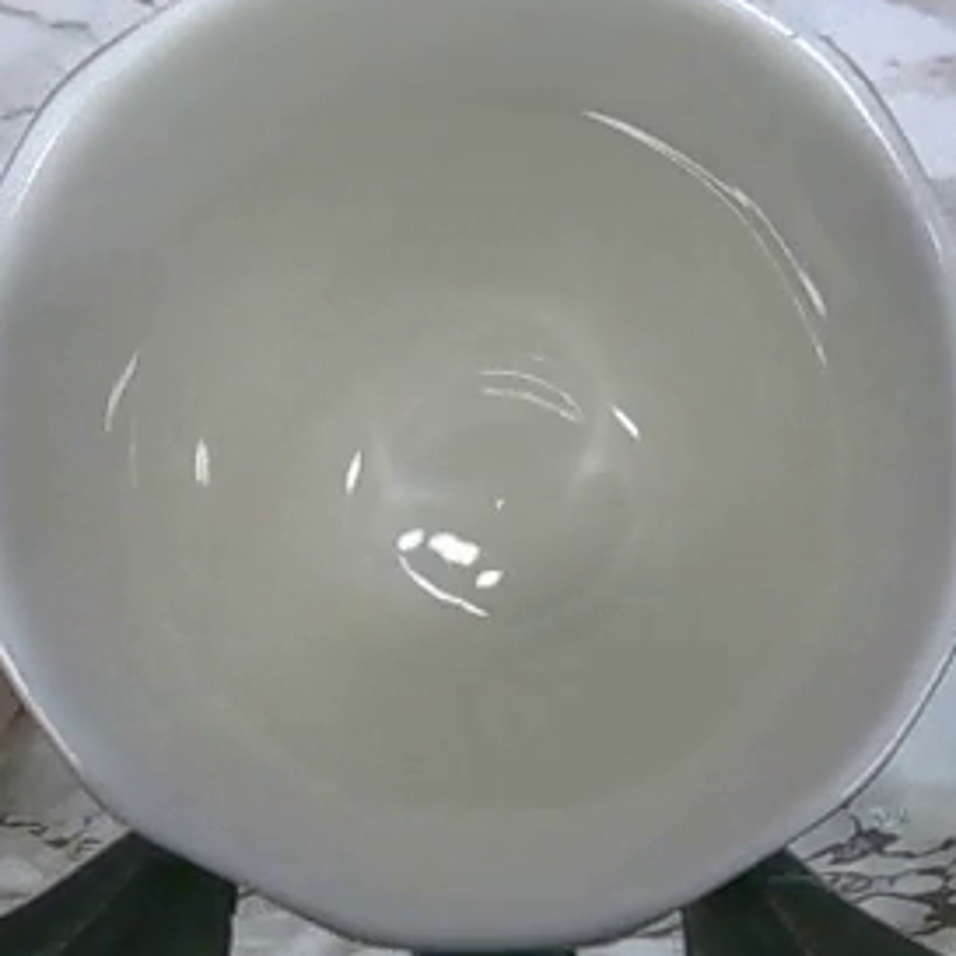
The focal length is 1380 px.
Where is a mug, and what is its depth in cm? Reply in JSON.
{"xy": [470, 323], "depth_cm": 12.6}
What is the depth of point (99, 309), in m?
0.109
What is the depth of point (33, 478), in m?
0.107
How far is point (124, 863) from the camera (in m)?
0.121
